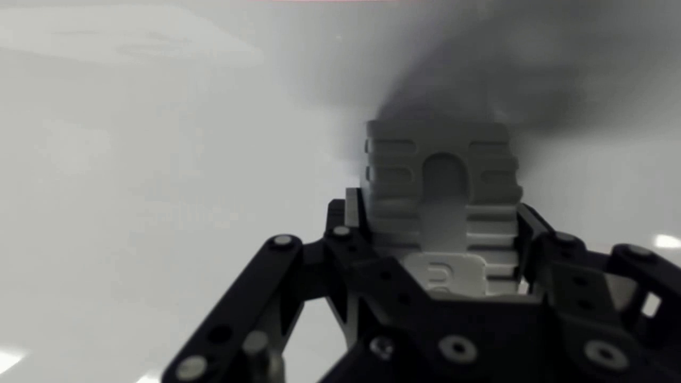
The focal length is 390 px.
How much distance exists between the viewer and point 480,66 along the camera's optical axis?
0.589ft

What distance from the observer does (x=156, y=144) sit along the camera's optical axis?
0.685ft

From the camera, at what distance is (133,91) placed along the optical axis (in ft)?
0.652

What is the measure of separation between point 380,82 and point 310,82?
0.110 feet

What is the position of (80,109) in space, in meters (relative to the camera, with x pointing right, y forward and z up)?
(-0.137, 0.205, 0.044)

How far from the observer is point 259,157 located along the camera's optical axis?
0.677 ft

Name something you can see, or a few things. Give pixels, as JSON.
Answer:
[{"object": "grey eraser", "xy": [443, 199]}]

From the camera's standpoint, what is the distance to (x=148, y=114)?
203 millimetres

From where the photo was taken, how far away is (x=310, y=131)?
198 mm

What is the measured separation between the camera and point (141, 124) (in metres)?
0.206

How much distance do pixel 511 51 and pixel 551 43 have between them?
17 millimetres

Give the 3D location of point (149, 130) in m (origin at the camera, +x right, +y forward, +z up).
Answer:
(-0.102, 0.206, 0.033)

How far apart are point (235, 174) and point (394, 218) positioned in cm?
10.3

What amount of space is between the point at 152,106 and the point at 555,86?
0.198 meters

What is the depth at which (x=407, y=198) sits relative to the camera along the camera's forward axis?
0.480 feet
